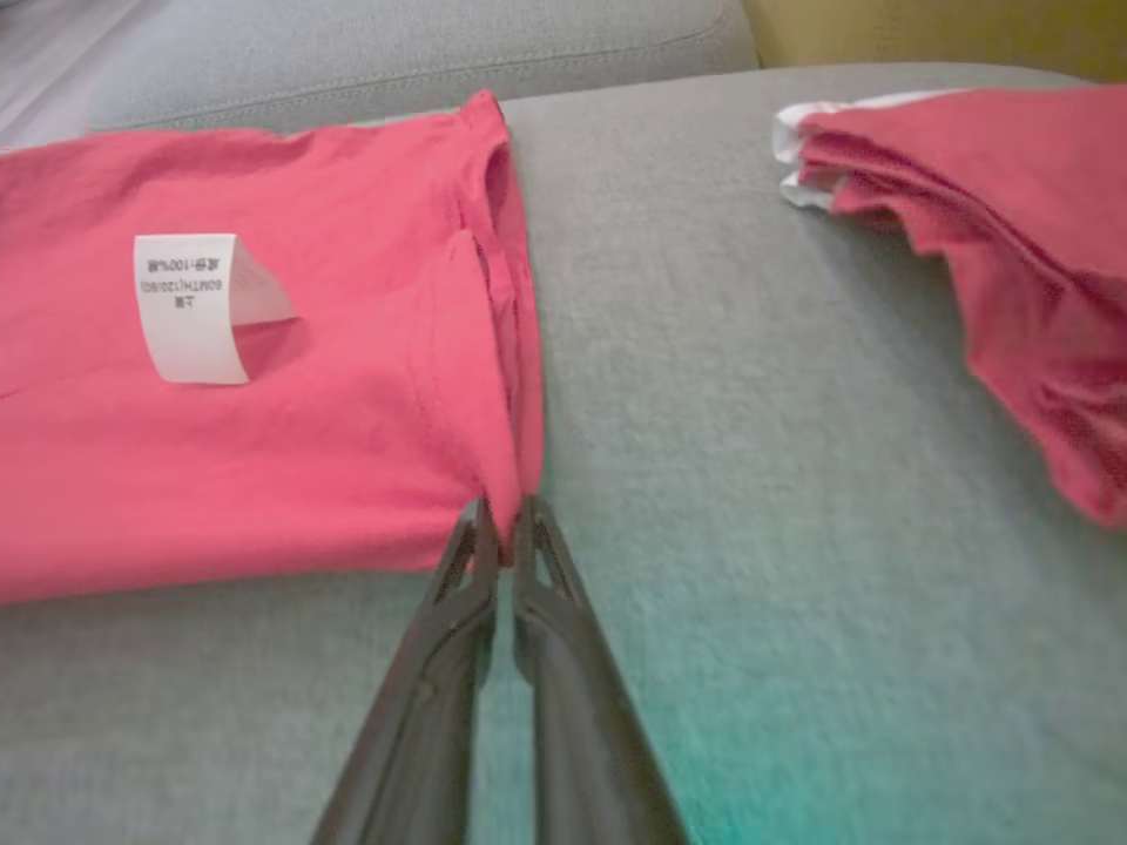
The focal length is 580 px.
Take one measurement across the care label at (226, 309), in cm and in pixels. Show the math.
Actual size: about 3.9 cm
Edge pixels: (139, 309), (294, 309)
Apparent size = 294 - 139 = 155 px
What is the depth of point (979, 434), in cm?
13.1
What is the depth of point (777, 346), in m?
0.152
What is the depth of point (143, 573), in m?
0.120
